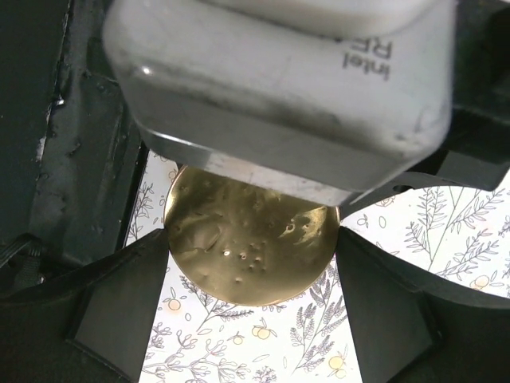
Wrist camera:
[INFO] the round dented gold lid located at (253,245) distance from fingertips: 0.005 m
